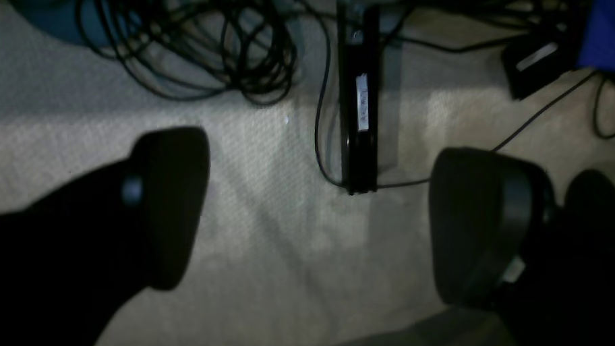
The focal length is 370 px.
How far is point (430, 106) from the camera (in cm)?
84.0
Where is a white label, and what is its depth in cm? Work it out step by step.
Pixel: (549, 48)
Edge pixels: (517, 68), (556, 44)
Size in the image = √((556 - 517)² + (68 - 44)²) = 46 px
Actual size ≈ 9.6 cm
Depth = focal length × actual size / size in the image = 370 × 9.6 / 46 = 77.2 cm
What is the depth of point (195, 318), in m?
0.974
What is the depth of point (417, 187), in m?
0.928
